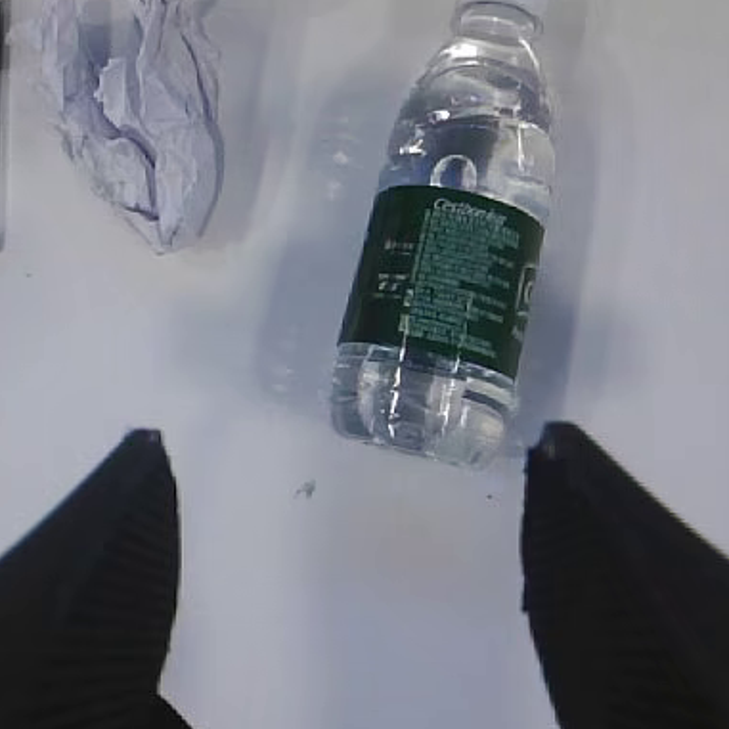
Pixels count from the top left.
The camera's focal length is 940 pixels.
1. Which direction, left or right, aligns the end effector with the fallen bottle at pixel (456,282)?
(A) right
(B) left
(A) right
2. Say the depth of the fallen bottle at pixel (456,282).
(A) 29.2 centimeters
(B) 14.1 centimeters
(A) 29.2 centimeters
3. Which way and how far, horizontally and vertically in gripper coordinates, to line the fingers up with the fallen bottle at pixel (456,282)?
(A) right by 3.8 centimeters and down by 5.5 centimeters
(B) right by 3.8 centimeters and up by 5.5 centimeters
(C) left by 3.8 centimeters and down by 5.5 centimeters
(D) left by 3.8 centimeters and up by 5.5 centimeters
(A) right by 3.8 centimeters and down by 5.5 centimeters
